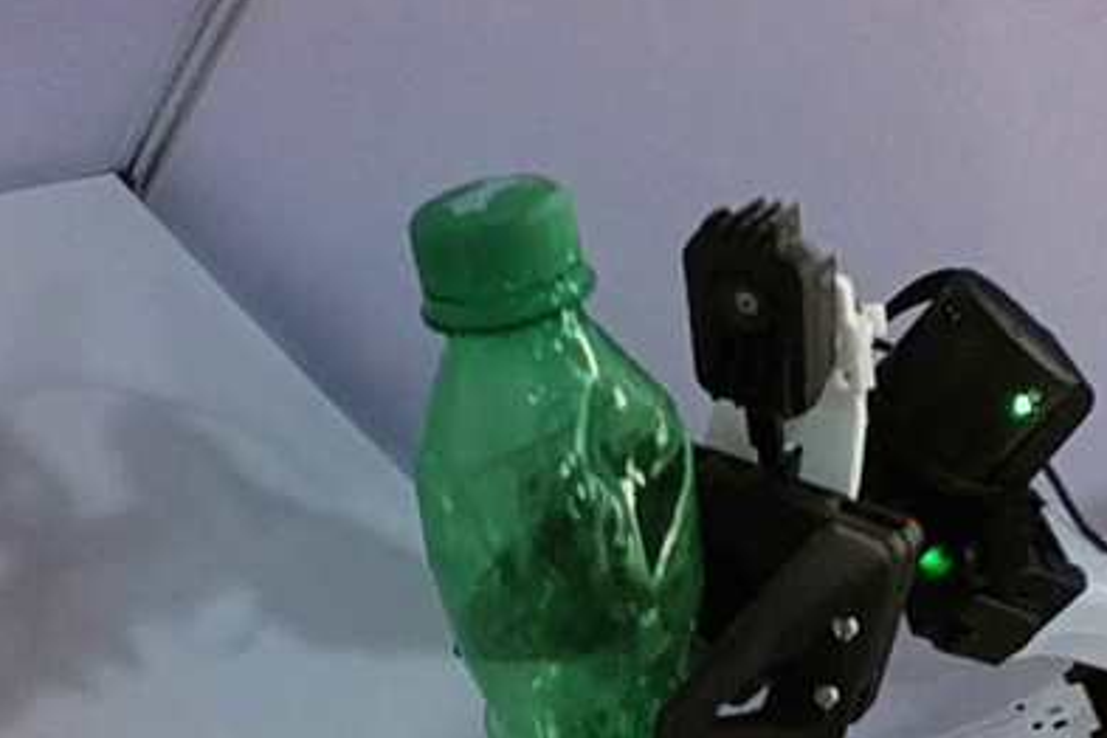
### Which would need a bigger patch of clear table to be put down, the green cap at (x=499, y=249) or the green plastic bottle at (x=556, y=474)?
the green plastic bottle

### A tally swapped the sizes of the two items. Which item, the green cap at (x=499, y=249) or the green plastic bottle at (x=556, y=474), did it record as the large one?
the green cap

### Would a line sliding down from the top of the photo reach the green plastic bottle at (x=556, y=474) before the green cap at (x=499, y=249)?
no

